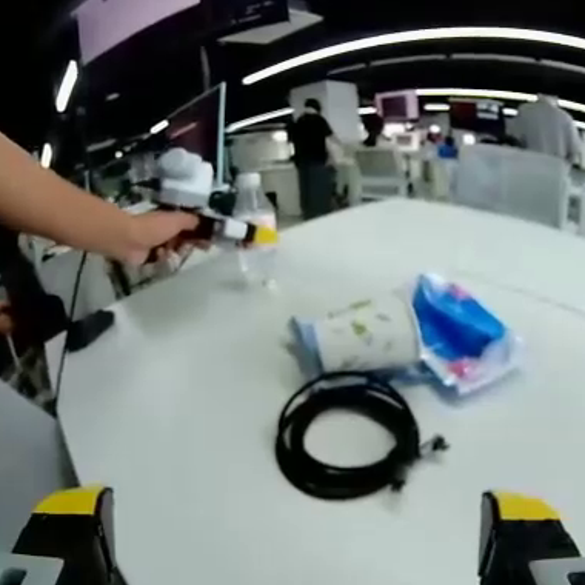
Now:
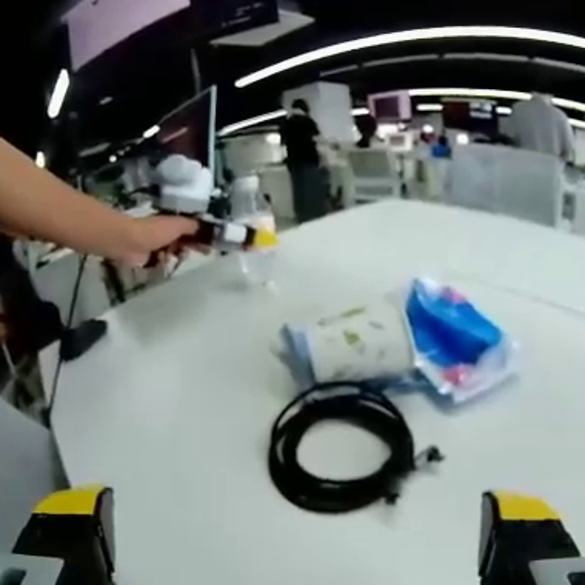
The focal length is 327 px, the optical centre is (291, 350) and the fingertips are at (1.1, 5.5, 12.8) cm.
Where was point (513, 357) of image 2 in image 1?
[516, 352]
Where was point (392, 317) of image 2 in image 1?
[399, 310]
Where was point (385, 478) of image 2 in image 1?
[391, 465]
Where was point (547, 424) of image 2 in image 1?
[549, 418]
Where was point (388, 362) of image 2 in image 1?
[395, 354]
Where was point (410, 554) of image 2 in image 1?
[414, 542]
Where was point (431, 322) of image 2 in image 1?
[437, 317]
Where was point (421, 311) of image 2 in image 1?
[427, 306]
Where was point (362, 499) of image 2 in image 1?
[369, 485]
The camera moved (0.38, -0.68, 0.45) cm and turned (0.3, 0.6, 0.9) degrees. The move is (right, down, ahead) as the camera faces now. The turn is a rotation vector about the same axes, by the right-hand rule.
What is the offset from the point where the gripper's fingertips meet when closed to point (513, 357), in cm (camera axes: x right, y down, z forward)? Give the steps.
Same point in image 1: (516, 352)
Lens distortion: too large to triangulate
Estimated depth: about 24.0 cm
Right of the camera: about 19.5 cm
Down from the camera: about 0.6 cm
Offset = (right, down, depth) - fingertips = (19.5, 0.6, 24.0) - (1.1, 5.5, 12.8) = (18.4, -4.9, 11.2) cm
Between the fingers? no
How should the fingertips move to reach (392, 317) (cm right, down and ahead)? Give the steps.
Same point in image 1: (399, 310)
Lens distortion: small
Corrected for the turn = (399, 310) rotated by (-0.3, -0.6, -0.9) degrees = (395, 310)
Disparity in y = 310 - 317 = -7 px, too small to triangulate
Estimated depth: about 25.0 cm
Right of the camera: about 8.0 cm
Down from the camera: about -2.7 cm
Offset = (right, down, depth) - fingertips = (8.0, -2.7, 25.0) - (1.1, 5.5, 12.8) = (6.9, -8.2, 12.2) cm
Between the fingers? no
